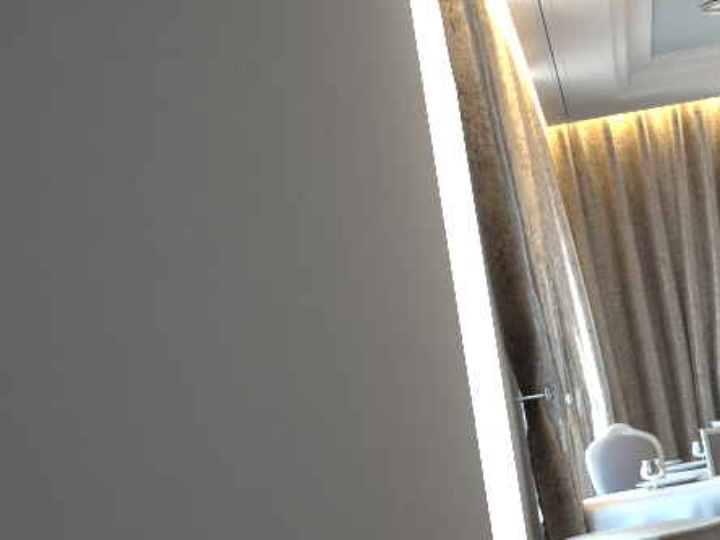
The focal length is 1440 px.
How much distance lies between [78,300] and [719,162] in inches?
479

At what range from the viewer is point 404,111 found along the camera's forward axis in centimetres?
506

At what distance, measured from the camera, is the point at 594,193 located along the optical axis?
13518mm

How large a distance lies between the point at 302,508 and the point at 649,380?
1065cm

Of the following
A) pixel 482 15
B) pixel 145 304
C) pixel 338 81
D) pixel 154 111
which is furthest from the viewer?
pixel 482 15

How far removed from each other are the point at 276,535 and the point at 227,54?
882 millimetres

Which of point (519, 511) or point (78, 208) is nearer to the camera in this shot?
point (78, 208)

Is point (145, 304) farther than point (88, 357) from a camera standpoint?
Yes

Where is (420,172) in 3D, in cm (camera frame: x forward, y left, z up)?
(522, -22, 35)

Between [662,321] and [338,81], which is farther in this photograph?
[662,321]

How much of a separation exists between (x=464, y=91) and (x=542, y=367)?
1.49 metres

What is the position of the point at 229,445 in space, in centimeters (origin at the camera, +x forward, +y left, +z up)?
(229, 20, -27)

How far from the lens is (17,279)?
161 centimetres

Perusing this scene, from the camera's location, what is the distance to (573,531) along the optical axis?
7175mm

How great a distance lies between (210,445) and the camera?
2.19 m

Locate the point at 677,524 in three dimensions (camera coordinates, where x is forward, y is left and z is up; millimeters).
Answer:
(6242, -1391, -1120)

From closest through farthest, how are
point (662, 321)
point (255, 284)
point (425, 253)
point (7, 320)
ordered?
point (7, 320), point (255, 284), point (425, 253), point (662, 321)

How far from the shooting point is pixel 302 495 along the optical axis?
2.70m

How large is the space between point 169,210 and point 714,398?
11424 millimetres

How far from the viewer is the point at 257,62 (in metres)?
2.92

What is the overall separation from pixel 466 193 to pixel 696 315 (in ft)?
21.1

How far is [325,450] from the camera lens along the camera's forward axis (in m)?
2.94

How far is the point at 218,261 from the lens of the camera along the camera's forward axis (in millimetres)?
2399
